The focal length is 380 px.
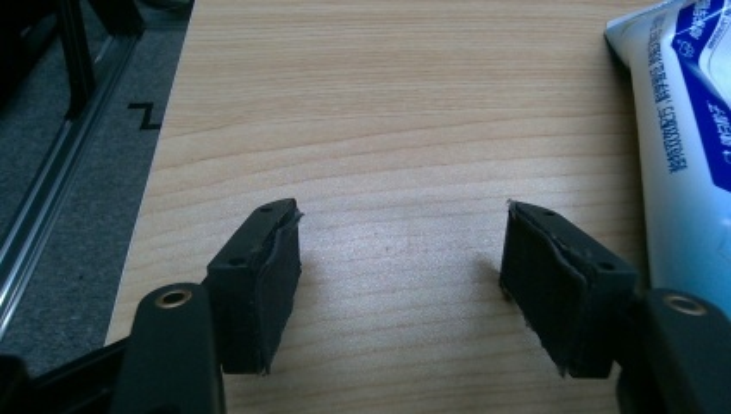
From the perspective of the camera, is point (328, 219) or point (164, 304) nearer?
point (164, 304)

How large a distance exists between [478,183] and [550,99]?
52 mm

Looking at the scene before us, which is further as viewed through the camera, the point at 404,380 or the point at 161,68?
the point at 161,68

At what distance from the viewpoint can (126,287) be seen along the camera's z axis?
10.6 centimetres

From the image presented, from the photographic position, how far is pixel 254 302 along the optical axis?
68mm

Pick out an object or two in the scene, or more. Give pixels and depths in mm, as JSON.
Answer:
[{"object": "tube", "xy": [688, 130], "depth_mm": 95}]

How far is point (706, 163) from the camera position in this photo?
88 mm

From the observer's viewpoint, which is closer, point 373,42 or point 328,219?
point 328,219

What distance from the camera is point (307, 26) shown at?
165mm

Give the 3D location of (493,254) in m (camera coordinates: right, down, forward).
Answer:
(0.039, 0.014, 0.113)

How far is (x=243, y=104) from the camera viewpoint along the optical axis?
141 millimetres

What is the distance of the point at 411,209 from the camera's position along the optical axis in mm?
120

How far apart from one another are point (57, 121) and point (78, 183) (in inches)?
8.76

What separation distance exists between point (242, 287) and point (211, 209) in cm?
6.1

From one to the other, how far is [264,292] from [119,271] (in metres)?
0.832

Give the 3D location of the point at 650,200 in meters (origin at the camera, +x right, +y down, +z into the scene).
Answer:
(0.075, -0.002, 0.098)

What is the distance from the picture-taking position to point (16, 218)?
31.77 inches

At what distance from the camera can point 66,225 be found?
0.797 metres
